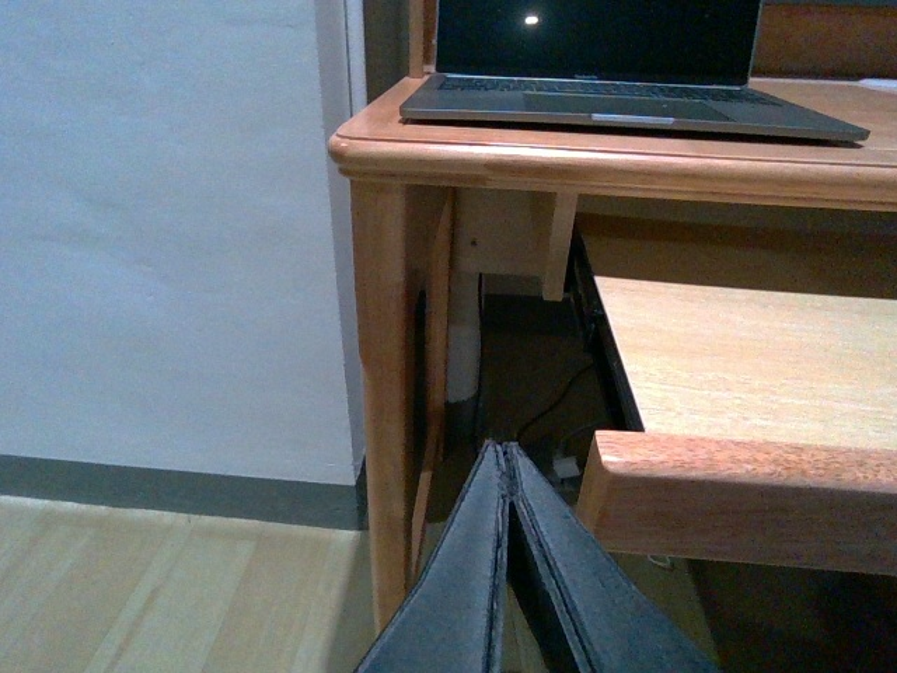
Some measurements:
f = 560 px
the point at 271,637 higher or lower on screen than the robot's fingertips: lower
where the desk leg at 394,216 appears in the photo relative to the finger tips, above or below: above
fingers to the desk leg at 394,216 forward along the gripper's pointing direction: 11 inches
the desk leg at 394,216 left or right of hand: left
